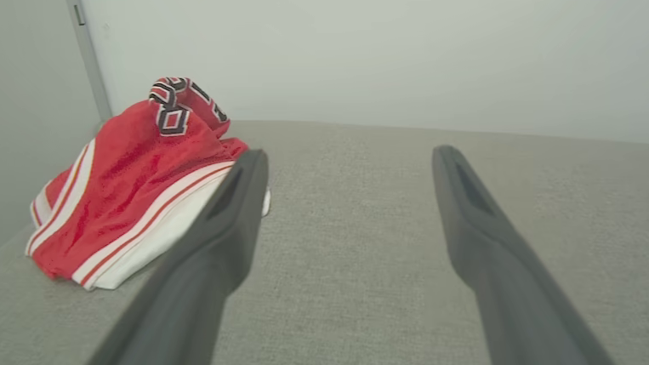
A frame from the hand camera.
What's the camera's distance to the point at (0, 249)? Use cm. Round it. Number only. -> 38
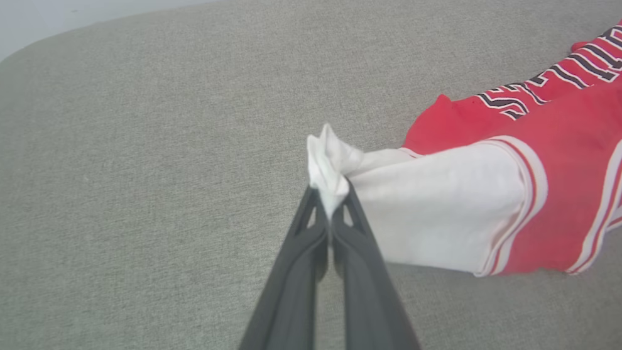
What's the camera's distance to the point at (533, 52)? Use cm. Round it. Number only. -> 28
